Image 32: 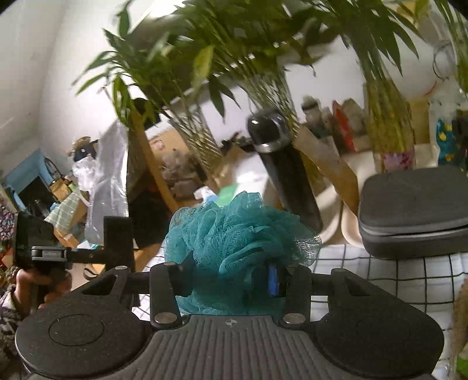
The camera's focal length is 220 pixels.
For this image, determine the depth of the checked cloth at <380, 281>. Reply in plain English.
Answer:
From the look of it, the checked cloth at <380, 281> is 24.4 cm from the camera.
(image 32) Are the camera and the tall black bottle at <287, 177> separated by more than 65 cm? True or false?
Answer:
False.
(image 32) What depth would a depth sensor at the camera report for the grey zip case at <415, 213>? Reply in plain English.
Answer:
In camera coordinates, the grey zip case at <415, 213> has a depth of 20.9 cm.
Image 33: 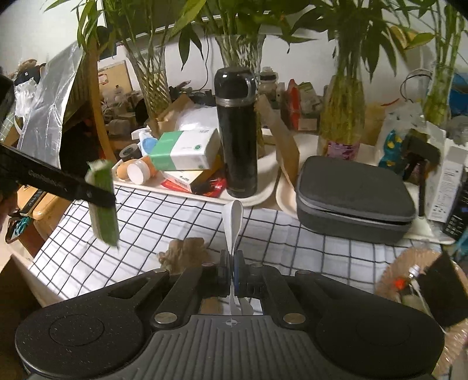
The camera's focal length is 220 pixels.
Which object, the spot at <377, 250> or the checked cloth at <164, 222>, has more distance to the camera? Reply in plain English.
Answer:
Depth comparison of the spot at <377, 250> and the checked cloth at <164, 222>: the farther is the checked cloth at <164, 222>.
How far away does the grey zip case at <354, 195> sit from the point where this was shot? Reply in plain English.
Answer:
The camera's distance to the grey zip case at <354, 195> comes out to 29.8 cm.
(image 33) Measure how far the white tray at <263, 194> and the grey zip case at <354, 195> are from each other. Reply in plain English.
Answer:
Measured point to point, the white tray at <263, 194> and the grey zip case at <354, 195> are 17.3 cm apart.
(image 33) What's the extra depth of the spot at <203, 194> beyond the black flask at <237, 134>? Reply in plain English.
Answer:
Behind the black flask at <237, 134>, at a greater camera distance, sits the spot at <203, 194>, by 10.1 cm.
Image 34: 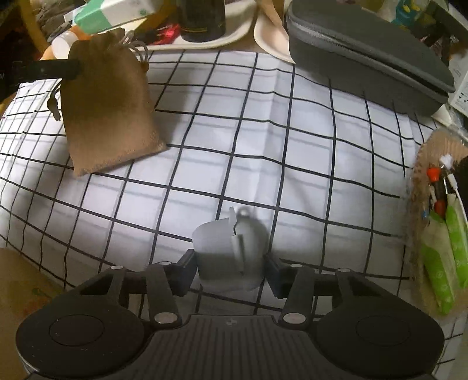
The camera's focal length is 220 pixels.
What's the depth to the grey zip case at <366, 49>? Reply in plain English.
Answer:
Relative to the camera, the grey zip case at <366, 49> sits at a depth of 13.2 cm.
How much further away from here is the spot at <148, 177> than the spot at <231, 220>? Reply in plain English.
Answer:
With the spot at <231, 220> set to zero depth, the spot at <148, 177> sits at 5.6 cm.
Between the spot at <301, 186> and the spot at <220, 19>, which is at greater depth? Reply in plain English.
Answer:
In terms of distance to the camera, between the spot at <301, 186> and the spot at <220, 19> the larger belongs to the spot at <220, 19>.
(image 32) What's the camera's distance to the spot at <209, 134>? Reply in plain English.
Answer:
Relative to the camera, the spot at <209, 134> sits at a depth of 58.6 cm.
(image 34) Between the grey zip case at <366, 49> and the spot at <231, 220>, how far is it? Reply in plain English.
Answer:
Going straight from the spot at <231, 220> to the grey zip case at <366, 49> covers 19.1 cm.
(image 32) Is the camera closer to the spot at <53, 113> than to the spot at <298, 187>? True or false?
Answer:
False.
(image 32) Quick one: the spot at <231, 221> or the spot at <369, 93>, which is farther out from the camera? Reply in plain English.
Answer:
Checking the spot at <369, 93> against the spot at <231, 221>, the farther from the camera turns out to be the spot at <369, 93>.
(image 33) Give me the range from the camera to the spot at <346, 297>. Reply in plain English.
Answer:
The camera sees the spot at <346, 297> at a depth of 6.5 cm.
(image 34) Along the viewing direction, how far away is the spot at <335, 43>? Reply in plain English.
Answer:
The spot at <335, 43> lies at roughly 14.0 cm from the camera.
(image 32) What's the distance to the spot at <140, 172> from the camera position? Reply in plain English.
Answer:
The distance from the camera to the spot at <140, 172> is 79.0 cm.
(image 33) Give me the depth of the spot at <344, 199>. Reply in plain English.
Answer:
The spot at <344, 199> lies at roughly 29.5 cm from the camera.
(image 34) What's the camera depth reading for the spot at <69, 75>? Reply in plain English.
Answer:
Along the camera's viewing axis, the spot at <69, 75> is 12.9 cm out.
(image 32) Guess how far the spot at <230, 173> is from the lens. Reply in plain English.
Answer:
Measured from the camera, the spot at <230, 173> is 59.0 cm away.
